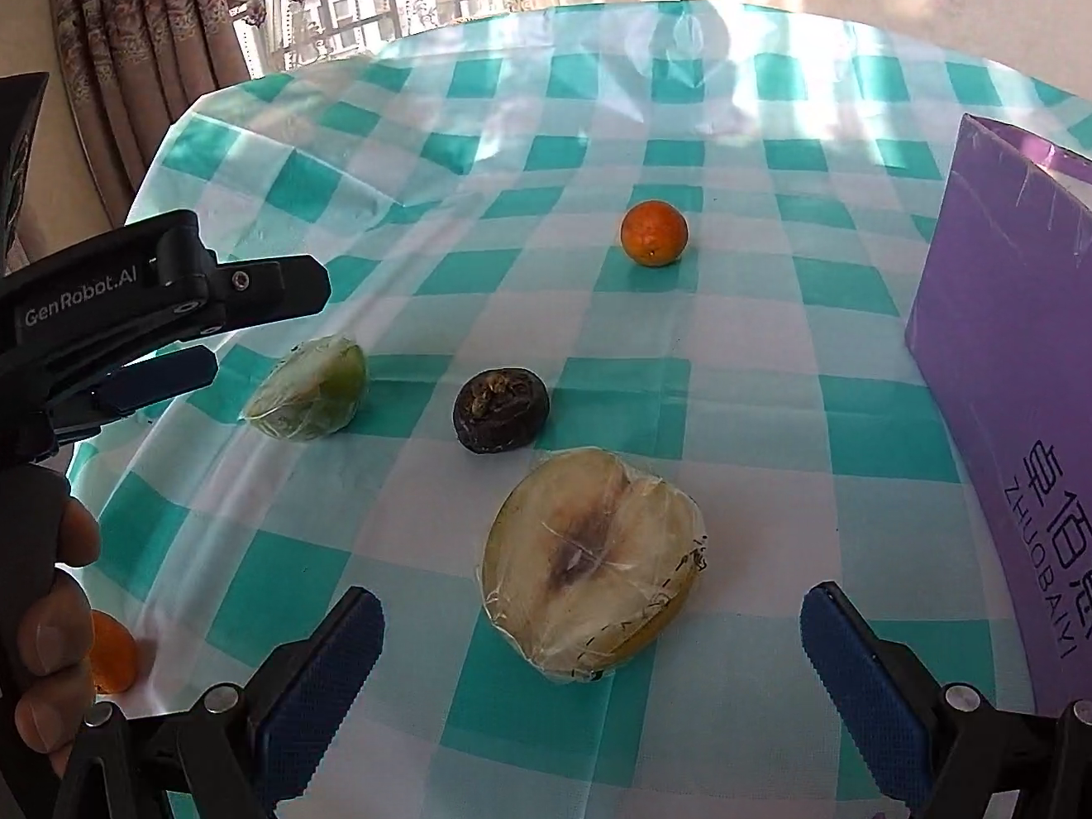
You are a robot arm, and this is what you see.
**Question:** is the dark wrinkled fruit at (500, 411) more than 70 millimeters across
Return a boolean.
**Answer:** false

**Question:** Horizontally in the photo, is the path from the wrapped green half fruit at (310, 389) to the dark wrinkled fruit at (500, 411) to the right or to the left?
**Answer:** right

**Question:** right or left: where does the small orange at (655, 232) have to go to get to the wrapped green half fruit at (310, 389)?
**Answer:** left

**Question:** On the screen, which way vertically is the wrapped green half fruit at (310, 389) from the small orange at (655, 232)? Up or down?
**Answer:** down

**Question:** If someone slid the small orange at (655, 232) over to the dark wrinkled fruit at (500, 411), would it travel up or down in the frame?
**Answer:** down

